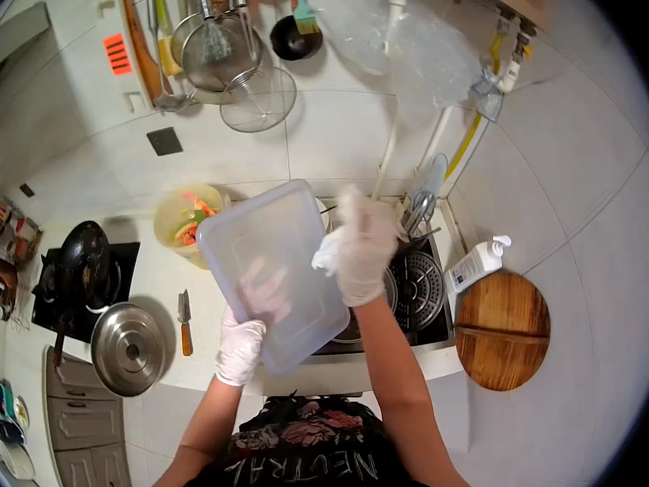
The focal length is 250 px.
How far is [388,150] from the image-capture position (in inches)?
24.80

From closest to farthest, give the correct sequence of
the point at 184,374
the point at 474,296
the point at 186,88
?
the point at 186,88 < the point at 184,374 < the point at 474,296

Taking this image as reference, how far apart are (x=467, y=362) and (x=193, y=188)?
96.0 centimetres

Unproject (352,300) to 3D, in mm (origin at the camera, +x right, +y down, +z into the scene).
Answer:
(35, 71, 306)

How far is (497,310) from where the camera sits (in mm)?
542

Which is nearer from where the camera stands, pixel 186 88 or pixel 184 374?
pixel 186 88

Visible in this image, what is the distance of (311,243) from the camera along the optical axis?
0.37 m

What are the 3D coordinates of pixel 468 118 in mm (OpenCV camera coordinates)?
(420, -347, 558)

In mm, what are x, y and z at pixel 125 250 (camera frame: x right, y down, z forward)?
(-729, 27, 706)

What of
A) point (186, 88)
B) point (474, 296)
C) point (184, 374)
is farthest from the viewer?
point (474, 296)

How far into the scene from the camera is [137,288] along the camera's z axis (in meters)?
0.67

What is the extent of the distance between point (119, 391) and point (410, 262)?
1.08 meters

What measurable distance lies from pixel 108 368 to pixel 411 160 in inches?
45.20

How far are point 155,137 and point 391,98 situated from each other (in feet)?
1.95

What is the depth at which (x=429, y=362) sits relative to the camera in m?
0.69

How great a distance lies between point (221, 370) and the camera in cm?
28.1

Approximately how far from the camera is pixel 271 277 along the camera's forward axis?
0.34 meters

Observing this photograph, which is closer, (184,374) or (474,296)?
(184,374)

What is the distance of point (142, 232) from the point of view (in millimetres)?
779

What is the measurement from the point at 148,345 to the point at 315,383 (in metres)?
0.50

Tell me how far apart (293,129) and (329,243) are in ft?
1.26

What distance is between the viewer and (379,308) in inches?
11.84
